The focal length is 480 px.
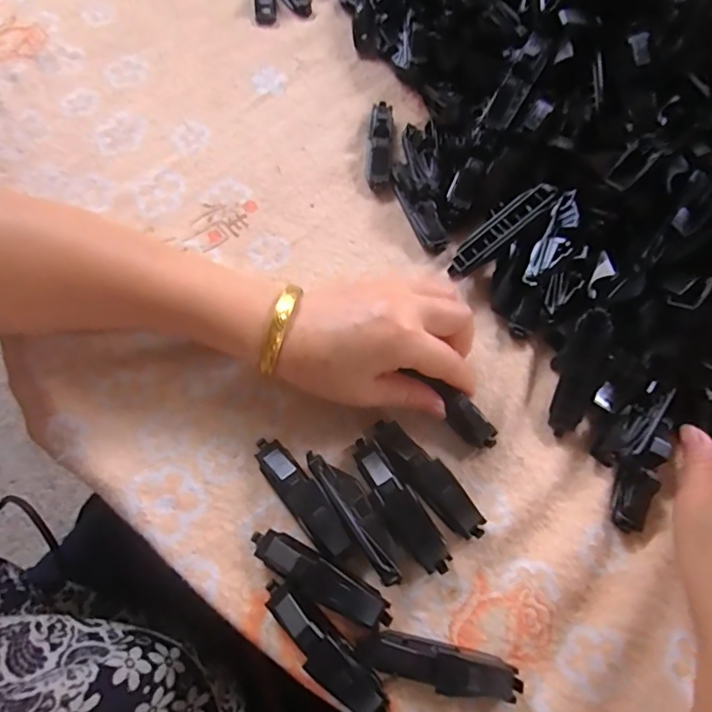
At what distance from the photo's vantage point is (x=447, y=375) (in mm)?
270

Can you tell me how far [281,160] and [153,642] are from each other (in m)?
0.332

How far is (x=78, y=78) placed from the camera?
38.0cm

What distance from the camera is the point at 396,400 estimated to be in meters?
0.274

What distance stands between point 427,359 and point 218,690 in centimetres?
24.9

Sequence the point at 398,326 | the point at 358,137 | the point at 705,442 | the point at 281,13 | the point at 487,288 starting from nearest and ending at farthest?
the point at 398,326 → the point at 705,442 → the point at 487,288 → the point at 358,137 → the point at 281,13

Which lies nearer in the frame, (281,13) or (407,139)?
(407,139)

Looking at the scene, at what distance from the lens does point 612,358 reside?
29.1 centimetres

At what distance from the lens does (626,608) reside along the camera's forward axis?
10.31 inches

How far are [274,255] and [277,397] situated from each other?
10.6 cm

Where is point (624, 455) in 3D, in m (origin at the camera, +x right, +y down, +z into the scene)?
(0.153, 0.056, 0.272)

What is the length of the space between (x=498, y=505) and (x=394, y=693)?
0.367ft

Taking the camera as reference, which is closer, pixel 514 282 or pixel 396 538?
pixel 396 538

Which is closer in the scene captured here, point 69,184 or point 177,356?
point 177,356

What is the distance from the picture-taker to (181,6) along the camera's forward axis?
426 millimetres

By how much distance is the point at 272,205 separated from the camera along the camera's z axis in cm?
34.9

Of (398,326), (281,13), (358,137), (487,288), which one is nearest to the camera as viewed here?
(398,326)

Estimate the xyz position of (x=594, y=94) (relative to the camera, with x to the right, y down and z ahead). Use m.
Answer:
(0.162, -0.178, 0.325)

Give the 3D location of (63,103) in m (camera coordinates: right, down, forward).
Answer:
(-0.226, -0.195, 0.371)

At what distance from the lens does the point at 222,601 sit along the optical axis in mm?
255

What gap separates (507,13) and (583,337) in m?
0.244

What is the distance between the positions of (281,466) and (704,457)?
240 millimetres

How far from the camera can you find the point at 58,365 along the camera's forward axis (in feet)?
0.951
